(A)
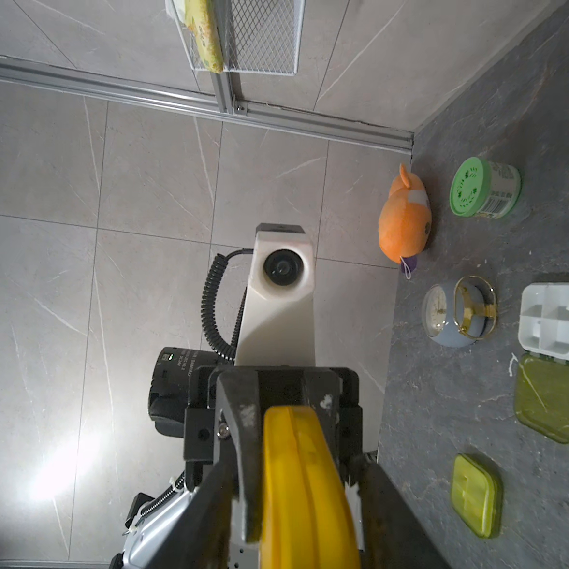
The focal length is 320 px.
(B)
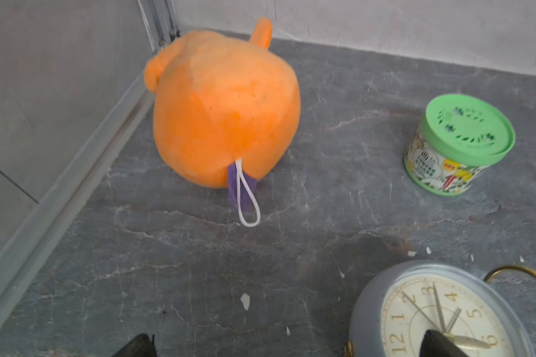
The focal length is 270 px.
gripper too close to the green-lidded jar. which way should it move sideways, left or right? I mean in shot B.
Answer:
Left
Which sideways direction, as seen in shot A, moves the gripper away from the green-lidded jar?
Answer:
Left
